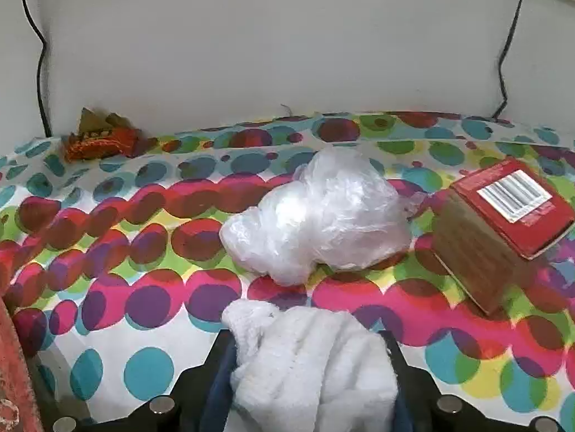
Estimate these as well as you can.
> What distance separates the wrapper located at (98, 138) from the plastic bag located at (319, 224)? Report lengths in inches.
Approximately 8.2 inches.
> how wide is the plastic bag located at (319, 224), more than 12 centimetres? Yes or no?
No.
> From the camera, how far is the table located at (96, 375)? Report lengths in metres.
About 0.125 metres.
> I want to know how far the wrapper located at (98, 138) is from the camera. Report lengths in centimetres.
22.4 centimetres or so.
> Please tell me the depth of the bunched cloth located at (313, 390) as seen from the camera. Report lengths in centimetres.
The depth is 8.8 centimetres.
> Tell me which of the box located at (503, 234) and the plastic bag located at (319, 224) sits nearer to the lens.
The box is closer to the camera.
